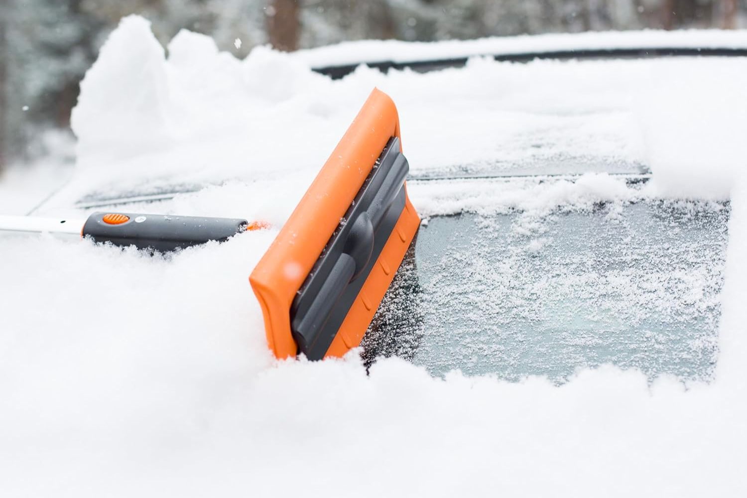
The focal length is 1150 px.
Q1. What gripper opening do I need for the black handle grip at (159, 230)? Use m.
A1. About 0.034 m

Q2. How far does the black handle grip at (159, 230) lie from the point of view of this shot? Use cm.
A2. About 107.6 cm

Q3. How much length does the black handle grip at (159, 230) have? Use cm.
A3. About 15.2 cm

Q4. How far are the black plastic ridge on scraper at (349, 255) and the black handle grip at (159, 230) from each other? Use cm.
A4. About 23.2 cm

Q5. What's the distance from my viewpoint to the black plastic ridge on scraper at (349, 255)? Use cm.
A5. About 93.1 cm

